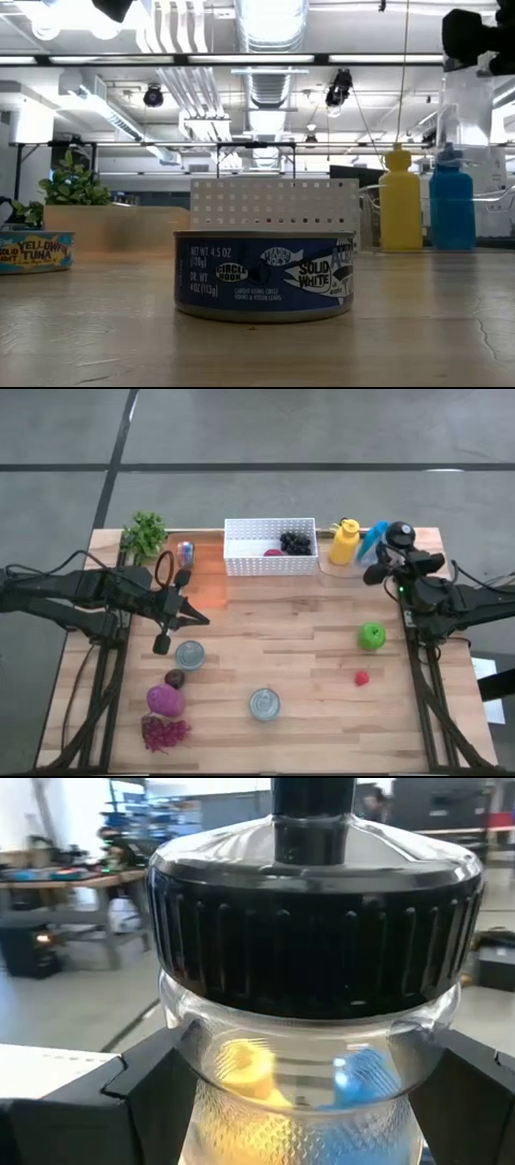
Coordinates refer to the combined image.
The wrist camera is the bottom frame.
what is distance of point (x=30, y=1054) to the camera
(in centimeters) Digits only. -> 42.0
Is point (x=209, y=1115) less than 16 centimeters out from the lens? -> Yes.
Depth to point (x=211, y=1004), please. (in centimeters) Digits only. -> 6.5
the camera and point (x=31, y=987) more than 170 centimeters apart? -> Yes.
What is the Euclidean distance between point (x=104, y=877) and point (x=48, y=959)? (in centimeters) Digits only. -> 92.9
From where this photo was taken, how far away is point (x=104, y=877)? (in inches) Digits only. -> 122.4
